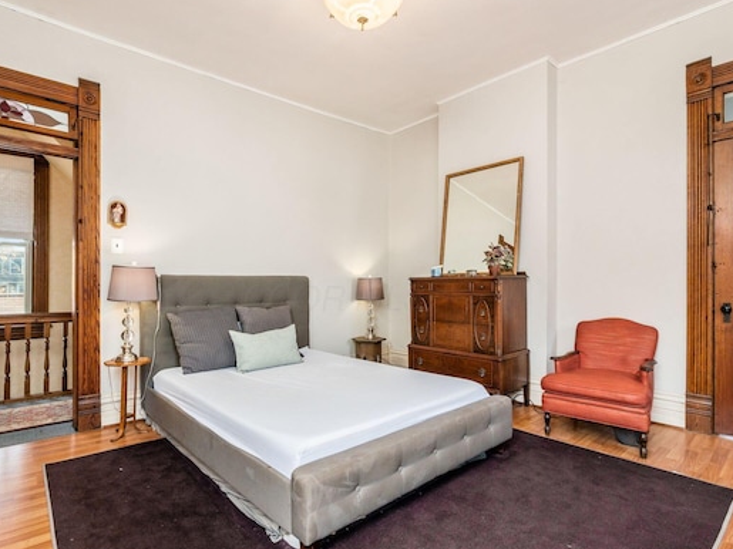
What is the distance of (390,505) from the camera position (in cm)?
221

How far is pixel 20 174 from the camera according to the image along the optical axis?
500 cm

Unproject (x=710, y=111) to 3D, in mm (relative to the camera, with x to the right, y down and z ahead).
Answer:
(2587, -1219, 3540)

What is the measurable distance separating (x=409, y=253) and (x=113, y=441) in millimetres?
3812

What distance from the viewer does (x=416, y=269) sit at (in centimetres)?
543

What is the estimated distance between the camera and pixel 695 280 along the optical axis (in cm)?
354

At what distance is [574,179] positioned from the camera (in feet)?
13.9

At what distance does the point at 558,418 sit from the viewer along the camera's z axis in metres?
3.80

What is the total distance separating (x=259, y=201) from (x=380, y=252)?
1.88 meters

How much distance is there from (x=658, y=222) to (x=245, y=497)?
3772 mm

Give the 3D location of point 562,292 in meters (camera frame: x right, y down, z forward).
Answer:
(1.86, 0.18, 4.26)

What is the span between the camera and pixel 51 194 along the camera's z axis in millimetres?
5189

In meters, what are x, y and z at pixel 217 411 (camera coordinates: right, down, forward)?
(-0.86, 0.79, 2.36)

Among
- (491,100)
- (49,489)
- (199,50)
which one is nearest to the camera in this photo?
(49,489)

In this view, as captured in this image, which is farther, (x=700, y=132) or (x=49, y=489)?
(x=700, y=132)

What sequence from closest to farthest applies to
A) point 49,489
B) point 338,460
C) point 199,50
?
point 338,460, point 49,489, point 199,50

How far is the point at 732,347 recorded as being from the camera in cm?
340

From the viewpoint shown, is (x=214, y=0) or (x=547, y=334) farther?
(x=547, y=334)

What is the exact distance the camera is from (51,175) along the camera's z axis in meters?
5.19

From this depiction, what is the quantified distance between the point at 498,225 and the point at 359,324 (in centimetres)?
207

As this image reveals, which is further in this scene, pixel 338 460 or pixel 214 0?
pixel 214 0

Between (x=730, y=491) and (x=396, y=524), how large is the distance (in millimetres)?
1926

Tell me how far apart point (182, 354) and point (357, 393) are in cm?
152
